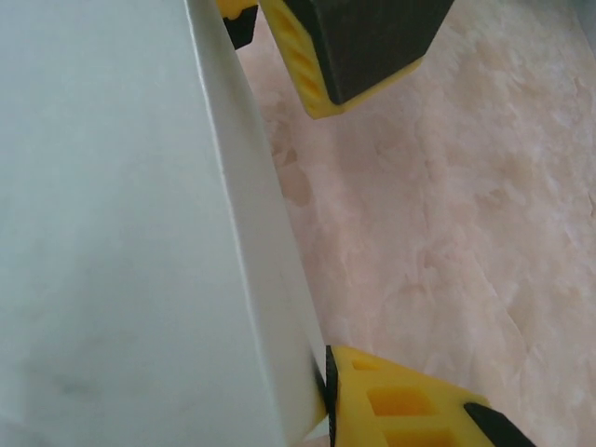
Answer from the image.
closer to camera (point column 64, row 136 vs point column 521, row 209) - Point column 64, row 136.
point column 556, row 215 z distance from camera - 320 millimeters.
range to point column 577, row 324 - 285 millimeters.
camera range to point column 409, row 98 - 298 millimeters.
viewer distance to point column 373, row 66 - 97 millimeters.
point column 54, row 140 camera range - 62 millimeters.
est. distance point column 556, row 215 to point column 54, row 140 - 374 millimeters.
